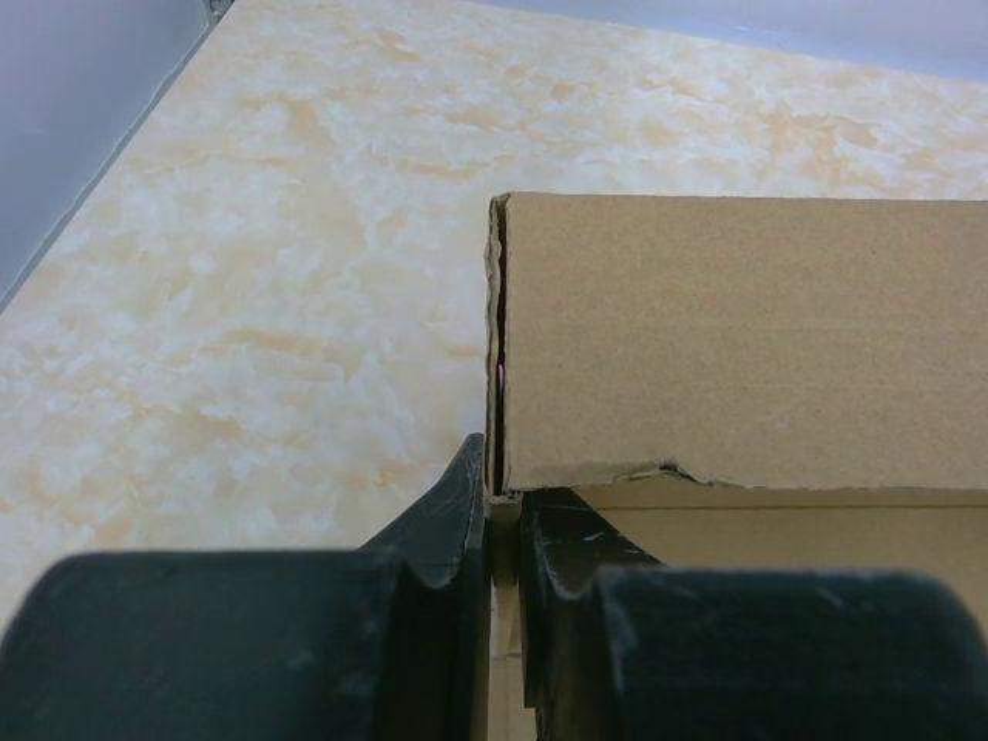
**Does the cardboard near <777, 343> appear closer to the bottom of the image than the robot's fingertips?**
No.

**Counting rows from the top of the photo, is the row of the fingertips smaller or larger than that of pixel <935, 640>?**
Smaller.

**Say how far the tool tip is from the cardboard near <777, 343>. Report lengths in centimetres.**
7.0 centimeters.

